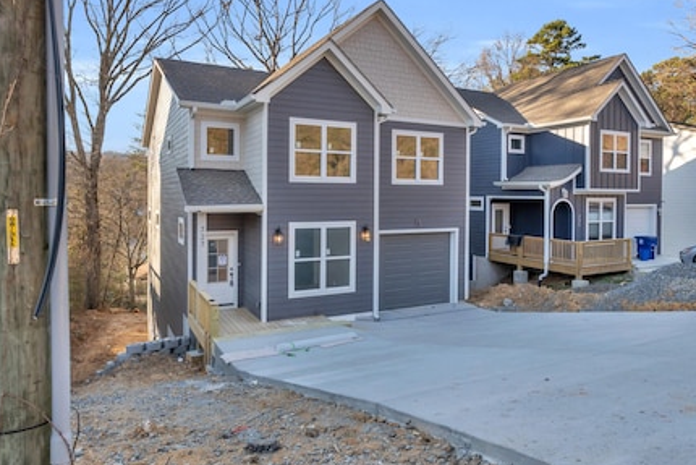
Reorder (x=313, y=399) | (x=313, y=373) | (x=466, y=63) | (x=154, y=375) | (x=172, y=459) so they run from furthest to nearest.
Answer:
(x=466, y=63), (x=154, y=375), (x=313, y=373), (x=313, y=399), (x=172, y=459)

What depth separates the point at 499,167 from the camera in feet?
62.1

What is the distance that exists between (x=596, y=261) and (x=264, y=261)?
11.3 metres

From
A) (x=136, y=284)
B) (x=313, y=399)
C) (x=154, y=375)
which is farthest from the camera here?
(x=136, y=284)

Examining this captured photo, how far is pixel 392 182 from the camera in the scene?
42.1 feet

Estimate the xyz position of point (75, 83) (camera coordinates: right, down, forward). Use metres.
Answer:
(-10.59, -5.81, 19.77)

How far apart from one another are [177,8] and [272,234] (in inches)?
589

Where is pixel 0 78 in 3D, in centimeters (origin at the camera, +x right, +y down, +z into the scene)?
(-137, -61, 200)

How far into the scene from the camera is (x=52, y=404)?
7.11 ft

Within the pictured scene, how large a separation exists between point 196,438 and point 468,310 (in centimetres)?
979

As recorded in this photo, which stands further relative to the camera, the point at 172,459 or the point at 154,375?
the point at 154,375

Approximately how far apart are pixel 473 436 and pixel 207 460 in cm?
200

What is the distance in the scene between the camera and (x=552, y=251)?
17.2 meters

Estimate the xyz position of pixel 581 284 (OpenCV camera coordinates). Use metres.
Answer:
(7.23, 1.57, 16.16)

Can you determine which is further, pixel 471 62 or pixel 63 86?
pixel 471 62

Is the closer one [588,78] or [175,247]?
[175,247]

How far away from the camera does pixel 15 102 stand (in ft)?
6.60

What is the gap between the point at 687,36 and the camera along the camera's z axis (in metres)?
30.6

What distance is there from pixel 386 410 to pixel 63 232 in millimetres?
3671

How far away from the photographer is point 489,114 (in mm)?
19088

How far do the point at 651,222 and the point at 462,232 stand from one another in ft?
37.0

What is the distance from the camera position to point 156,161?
16.6m

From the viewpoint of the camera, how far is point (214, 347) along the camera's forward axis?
9.46 metres
